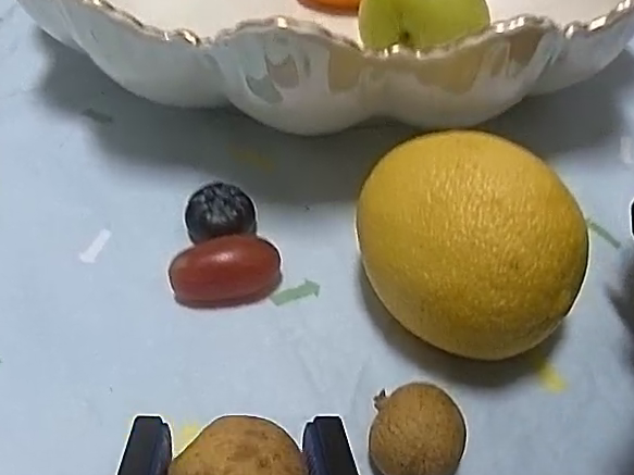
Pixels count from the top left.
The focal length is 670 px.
please estimate depth for the red cherry tomato located at (234, 266)
Roughly is fine.
Somewhere near 7 inches.
How far is the green round fruit located at (421, 1) located from the red cherry tomato located at (234, 266)? Roughly is fine.
Estimated: 4 inches.
